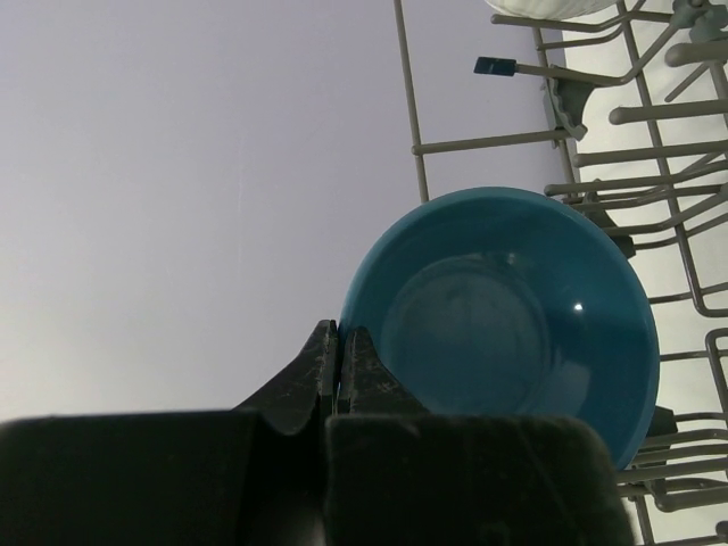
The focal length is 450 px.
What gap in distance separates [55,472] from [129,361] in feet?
1.452

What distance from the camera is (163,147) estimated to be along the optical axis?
0.413 meters

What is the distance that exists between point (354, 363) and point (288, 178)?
0.340 meters

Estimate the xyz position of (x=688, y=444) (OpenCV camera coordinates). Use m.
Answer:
(0.162, 0.083, 0.222)

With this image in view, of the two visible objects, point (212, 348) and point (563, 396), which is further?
point (212, 348)

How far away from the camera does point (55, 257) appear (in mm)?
416

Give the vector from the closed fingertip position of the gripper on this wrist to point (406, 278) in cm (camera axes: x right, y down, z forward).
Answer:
(2.1, -1.7, 2.0)

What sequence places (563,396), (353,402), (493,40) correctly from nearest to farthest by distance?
(353,402), (563,396), (493,40)

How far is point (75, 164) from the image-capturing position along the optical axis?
0.413 meters

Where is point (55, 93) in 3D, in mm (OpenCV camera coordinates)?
(-292, -173, 411)

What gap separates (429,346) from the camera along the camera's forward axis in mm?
175

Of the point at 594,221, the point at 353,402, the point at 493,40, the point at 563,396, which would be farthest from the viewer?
the point at 493,40

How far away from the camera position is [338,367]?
10.9 cm

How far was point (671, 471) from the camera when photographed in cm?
20.4

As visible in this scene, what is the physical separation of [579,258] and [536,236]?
0.018 metres

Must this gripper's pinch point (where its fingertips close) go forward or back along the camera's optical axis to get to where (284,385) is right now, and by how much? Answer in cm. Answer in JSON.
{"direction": "back", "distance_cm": 5.9}

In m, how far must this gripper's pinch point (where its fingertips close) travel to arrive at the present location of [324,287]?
0.269

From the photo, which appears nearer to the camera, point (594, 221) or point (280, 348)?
point (594, 221)

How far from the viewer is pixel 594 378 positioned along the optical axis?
0.168m

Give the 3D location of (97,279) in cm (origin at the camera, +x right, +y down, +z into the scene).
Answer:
(-25.5, 0.0, 41.6)

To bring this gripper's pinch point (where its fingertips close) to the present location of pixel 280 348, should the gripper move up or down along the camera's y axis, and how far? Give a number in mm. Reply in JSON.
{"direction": "down", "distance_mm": 49}

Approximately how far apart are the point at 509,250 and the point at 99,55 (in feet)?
1.425

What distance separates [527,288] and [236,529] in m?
0.163

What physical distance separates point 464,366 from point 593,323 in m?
0.052

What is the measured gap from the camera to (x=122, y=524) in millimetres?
29

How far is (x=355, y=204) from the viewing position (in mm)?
415

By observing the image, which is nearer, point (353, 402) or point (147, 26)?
point (353, 402)
